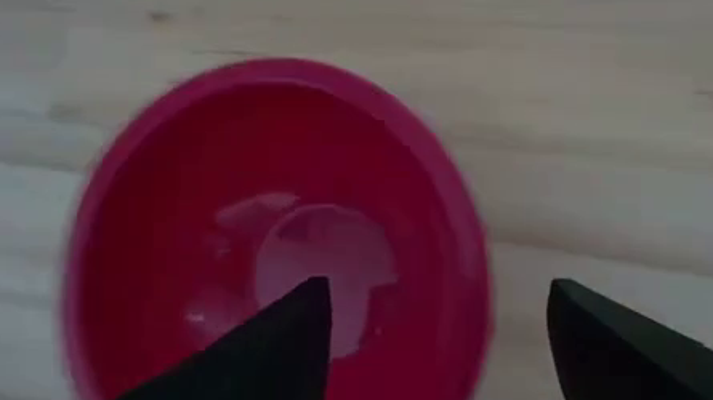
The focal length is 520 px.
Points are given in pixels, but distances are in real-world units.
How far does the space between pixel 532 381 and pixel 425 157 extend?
0.270 ft

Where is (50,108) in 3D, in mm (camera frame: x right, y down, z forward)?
(-130, -39, 229)

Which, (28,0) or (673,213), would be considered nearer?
(673,213)

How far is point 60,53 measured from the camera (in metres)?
0.231

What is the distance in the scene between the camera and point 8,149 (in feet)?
0.768

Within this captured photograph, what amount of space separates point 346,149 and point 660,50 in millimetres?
102

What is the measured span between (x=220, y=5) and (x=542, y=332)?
0.169m

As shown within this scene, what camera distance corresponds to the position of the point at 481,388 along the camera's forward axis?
0.161 meters

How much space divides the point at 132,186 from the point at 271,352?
9.6cm

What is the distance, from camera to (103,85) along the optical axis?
0.221 metres

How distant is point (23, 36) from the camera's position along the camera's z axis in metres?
0.239

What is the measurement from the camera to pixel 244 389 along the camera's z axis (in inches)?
2.43

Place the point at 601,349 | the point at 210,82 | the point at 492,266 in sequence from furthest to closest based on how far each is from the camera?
the point at 492,266 → the point at 210,82 → the point at 601,349

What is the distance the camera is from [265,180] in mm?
161

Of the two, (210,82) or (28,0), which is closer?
(210,82)

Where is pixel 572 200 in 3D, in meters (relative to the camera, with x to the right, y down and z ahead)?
(0.068, 0.000, 0.158)

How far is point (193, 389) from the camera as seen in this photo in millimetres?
62

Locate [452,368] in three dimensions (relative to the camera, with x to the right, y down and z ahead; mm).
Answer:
(22, 39, 117)

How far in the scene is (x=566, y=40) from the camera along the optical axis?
16.3 cm

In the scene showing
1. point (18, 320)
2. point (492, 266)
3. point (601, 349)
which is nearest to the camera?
point (601, 349)

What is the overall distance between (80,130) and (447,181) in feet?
0.558

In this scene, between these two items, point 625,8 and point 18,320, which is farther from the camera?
point 18,320
